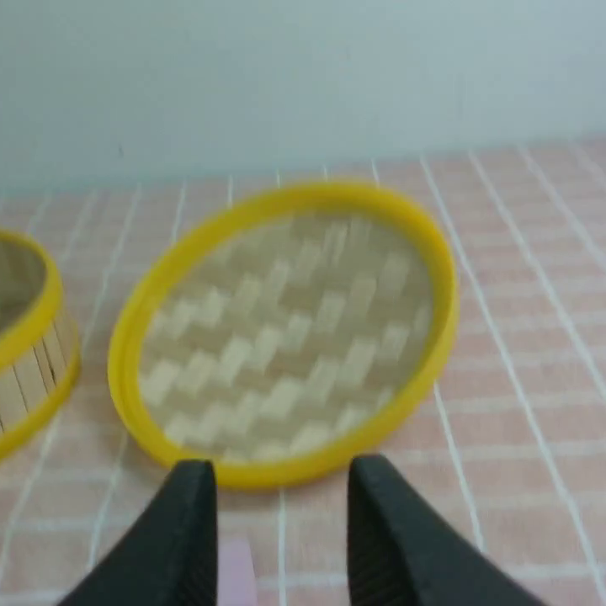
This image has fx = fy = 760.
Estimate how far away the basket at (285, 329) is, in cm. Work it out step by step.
True span ≈ 22.4 cm
Edge pixels: (134, 436), (441, 234)
Span in the image = √((441 − 134)² + (436 − 234)²) = 367 px
Distance = focal length × true span / span in the image = 760 × 22.4 / 367 = 46.4 cm
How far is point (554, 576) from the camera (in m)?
0.354
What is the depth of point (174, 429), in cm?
46.2
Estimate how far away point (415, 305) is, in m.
0.463
